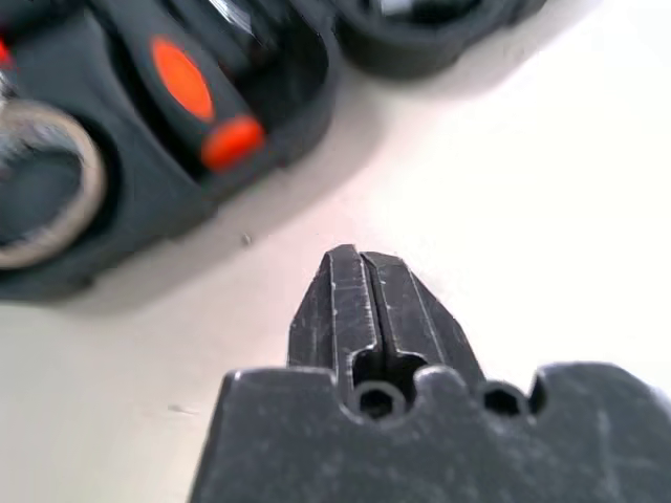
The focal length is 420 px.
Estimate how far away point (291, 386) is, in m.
0.052
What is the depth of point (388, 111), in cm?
16.3
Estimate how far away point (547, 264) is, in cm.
14.6
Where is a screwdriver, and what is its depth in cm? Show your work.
Location: (199, 104)
Edge pixels: (152, 97), (209, 55)
Apparent size = √((209 - 152)² + (97 - 55)²) = 71 px
True size ≈ 2.4 cm
Depth = focal length × true size / apparent size = 420 × 2.4 / 71 = 14.2 cm
